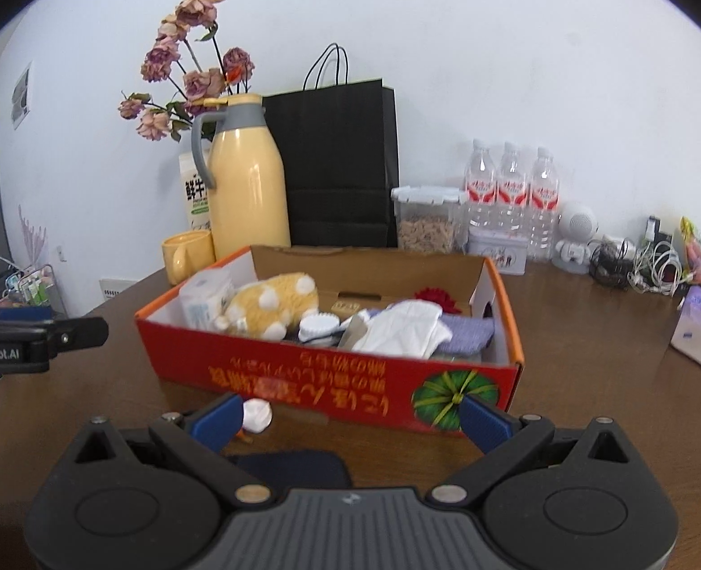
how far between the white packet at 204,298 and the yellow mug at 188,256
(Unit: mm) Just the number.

270

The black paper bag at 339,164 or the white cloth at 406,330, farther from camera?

black paper bag

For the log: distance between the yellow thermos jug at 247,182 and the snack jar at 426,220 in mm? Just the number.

299

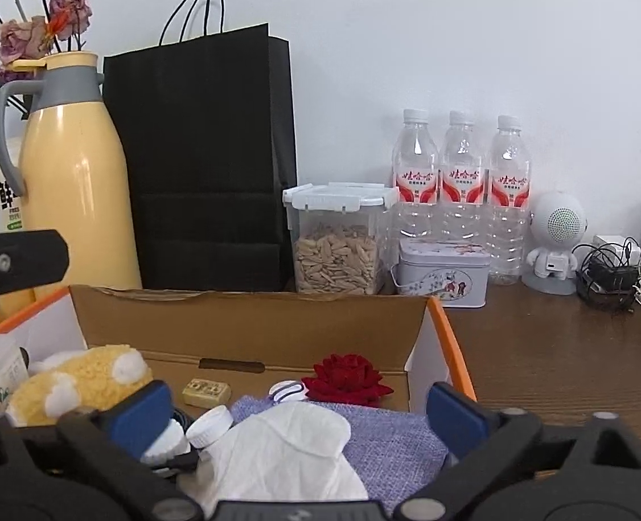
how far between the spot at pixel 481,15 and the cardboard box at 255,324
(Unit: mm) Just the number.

510

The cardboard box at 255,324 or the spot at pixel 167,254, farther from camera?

spot at pixel 167,254

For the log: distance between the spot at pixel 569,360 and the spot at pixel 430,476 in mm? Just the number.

271

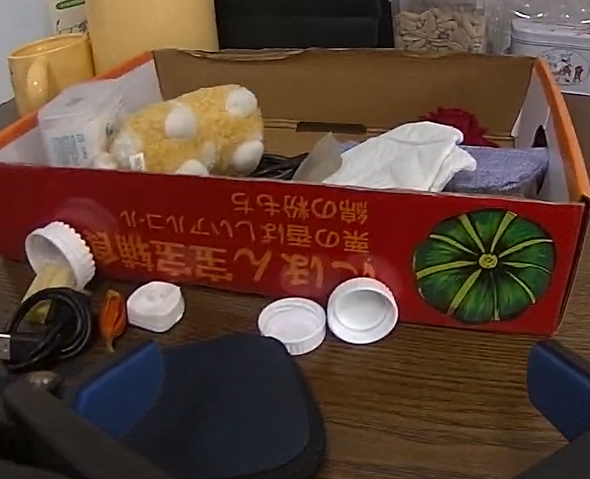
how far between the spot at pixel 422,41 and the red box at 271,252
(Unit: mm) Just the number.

389

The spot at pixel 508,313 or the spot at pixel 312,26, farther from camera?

spot at pixel 312,26

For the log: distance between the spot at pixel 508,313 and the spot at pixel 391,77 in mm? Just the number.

244

